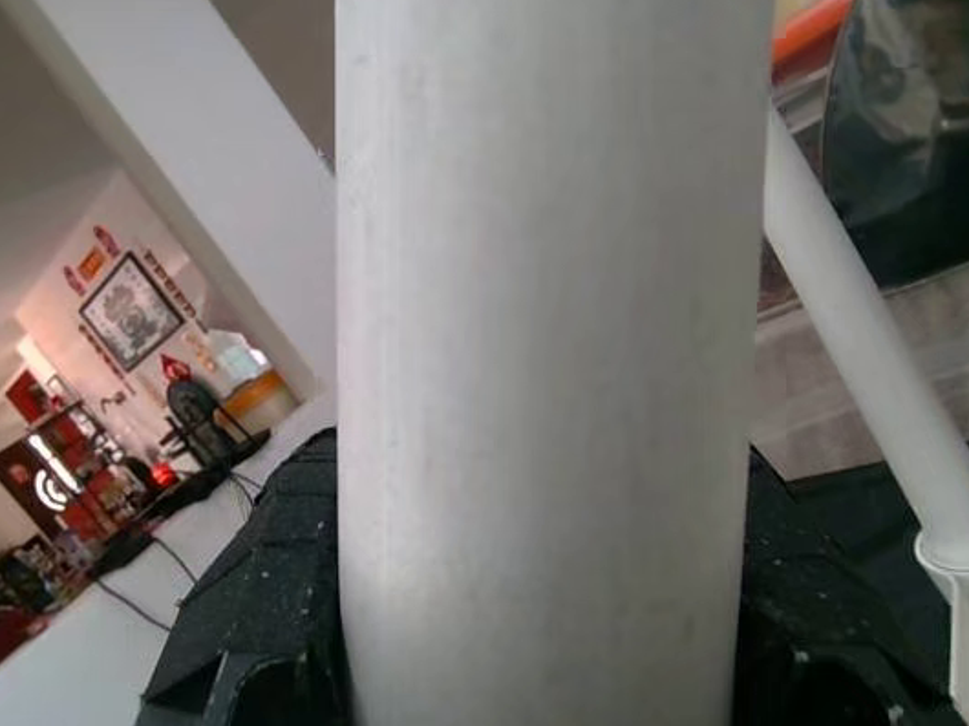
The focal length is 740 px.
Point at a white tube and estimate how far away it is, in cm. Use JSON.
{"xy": [554, 85], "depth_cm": 5.3}
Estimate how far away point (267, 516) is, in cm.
7.4
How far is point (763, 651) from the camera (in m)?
0.06
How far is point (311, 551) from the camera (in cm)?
6.9
